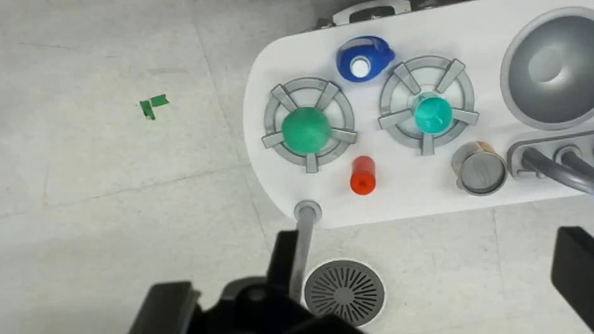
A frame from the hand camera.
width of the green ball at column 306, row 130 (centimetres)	6.6
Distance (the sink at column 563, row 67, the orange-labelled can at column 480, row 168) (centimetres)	19.8
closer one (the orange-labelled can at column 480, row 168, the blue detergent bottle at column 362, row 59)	blue detergent bottle
